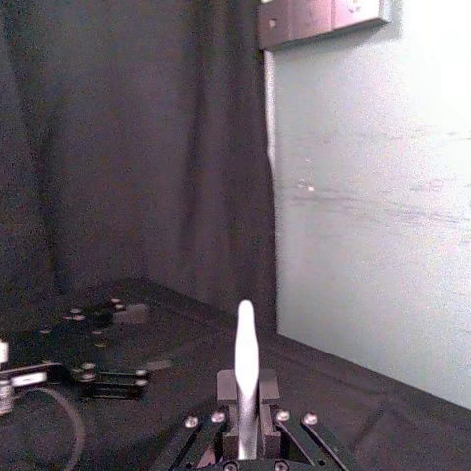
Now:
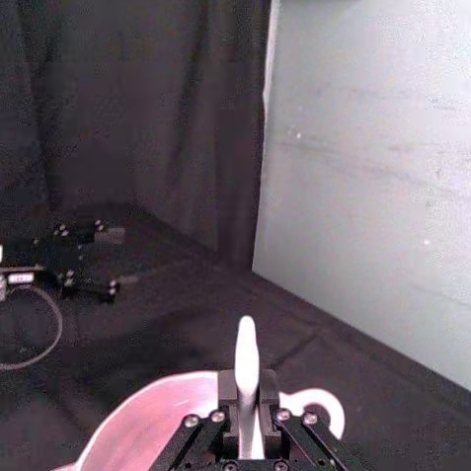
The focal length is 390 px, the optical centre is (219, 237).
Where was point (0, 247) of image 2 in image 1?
[4, 344]
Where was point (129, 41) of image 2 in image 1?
[130, 114]
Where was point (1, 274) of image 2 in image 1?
[5, 378]
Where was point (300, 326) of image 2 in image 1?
[363, 399]
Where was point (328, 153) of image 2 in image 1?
[346, 202]
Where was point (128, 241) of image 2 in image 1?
[150, 319]
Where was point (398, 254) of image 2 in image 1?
[443, 299]
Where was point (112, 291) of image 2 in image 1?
[140, 383]
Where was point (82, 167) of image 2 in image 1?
[89, 245]
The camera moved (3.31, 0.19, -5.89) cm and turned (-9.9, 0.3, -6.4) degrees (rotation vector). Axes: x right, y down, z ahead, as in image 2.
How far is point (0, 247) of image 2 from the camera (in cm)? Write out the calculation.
In image 1: (4, 344)
Lens distortion: small
Corrected for the turn = (4, 344) rotated by (9.9, -0.3, 6.4) degrees = (0, 251)
Parallax in y = 251 - 247 = 4 px, too small to triangulate
Estimated depth ≈ 37.3 cm
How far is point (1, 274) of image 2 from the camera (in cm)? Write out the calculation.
In image 1: (5, 378)
Lens distortion: small
Corrected for the turn = (5, 378) rotated by (9.9, -0.3, 6.4) degrees = (1, 283)
Parallax in y = 283 - 274 = 9 px, too small to triangulate
Estimated depth ≈ 36.0 cm
